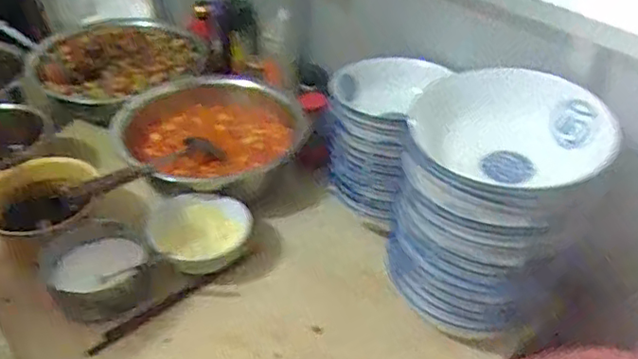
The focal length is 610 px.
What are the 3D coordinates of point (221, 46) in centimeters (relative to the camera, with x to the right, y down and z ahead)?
(-20.3, -27.8, 127.8)

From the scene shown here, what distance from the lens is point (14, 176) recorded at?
91.2 cm

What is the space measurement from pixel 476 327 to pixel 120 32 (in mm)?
828

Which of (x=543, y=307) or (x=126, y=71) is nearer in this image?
(x=543, y=307)

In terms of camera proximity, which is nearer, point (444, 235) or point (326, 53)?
point (444, 235)

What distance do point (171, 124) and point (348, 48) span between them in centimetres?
34.6

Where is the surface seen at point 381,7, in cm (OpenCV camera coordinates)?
(11.2, -31.1, 110.2)

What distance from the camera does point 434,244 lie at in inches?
26.92

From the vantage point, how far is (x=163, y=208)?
2.840 feet

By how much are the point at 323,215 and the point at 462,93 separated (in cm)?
33.5

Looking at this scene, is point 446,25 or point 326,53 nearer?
point 326,53

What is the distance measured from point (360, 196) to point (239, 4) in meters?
0.501

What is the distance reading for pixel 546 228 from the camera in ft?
2.007

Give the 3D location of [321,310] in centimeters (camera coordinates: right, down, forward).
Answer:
(0.3, 17.5, 81.4)

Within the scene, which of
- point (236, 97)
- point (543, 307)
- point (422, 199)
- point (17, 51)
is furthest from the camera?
point (17, 51)

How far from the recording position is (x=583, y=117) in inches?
26.73

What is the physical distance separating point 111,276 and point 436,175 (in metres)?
0.444

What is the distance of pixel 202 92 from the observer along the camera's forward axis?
3.414ft

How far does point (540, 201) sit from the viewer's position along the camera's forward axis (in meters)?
0.593

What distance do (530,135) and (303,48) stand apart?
474 mm

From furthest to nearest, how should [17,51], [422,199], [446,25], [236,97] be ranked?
[446,25], [17,51], [236,97], [422,199]

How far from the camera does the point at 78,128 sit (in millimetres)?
1099

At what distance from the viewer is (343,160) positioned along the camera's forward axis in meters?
0.861
